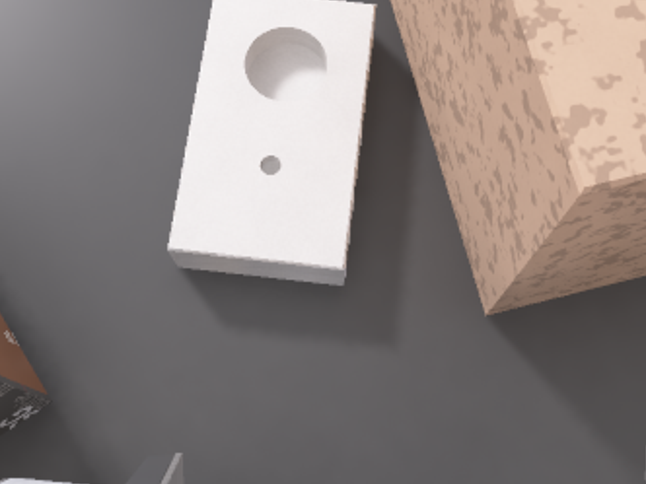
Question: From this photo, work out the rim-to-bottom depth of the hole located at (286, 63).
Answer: 8 mm

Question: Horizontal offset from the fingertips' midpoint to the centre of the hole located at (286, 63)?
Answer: 99 mm

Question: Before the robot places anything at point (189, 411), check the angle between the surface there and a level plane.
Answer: 0 deg

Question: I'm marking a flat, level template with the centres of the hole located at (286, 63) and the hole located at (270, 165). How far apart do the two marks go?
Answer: 26 mm

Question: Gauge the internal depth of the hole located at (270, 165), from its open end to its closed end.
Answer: 4 mm

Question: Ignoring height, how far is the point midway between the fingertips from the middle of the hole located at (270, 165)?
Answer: 75 mm

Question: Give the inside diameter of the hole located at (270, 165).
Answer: 5 mm

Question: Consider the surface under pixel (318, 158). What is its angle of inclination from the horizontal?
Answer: 0 deg

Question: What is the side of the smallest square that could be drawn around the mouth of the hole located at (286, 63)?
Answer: 20 mm

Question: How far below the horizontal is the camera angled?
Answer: 74 deg

